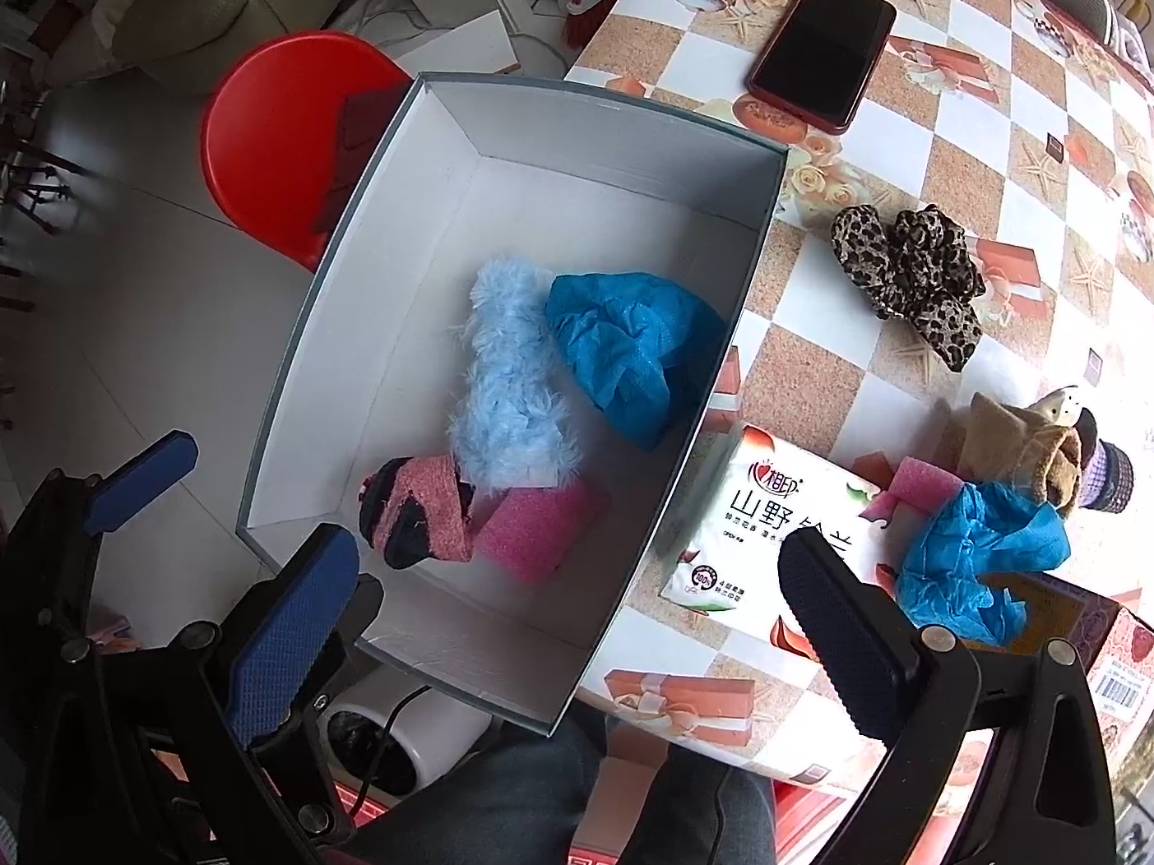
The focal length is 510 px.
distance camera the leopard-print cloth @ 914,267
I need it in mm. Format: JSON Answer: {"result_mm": 227}
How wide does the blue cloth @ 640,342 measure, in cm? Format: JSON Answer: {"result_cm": 8.3}
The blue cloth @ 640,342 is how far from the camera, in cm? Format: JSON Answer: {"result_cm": 20.7}
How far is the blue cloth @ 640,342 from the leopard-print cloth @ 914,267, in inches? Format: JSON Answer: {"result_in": 6.7}
